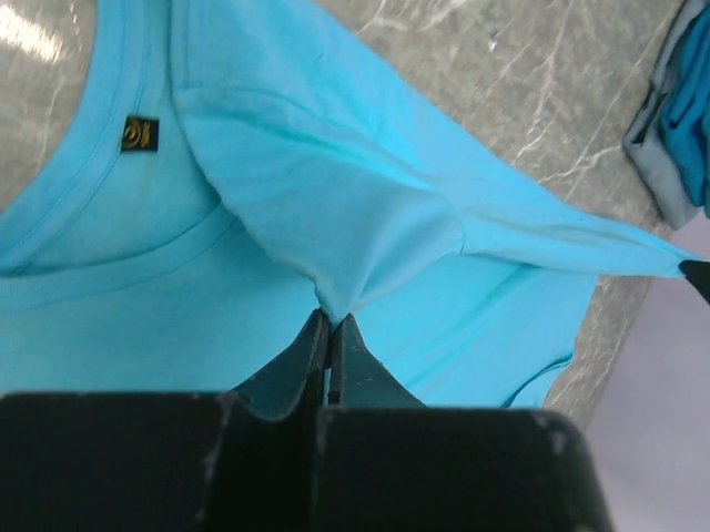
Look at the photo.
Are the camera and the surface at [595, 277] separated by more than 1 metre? nope
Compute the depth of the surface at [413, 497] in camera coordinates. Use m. approx. 0.029 metres
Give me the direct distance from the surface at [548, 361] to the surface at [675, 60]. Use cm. approx. 39.6 centimetres
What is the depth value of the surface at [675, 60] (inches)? approx. 20.2 inches
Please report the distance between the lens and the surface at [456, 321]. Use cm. approx. 41.7 centimetres
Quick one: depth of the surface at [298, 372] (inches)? approx. 3.6 inches
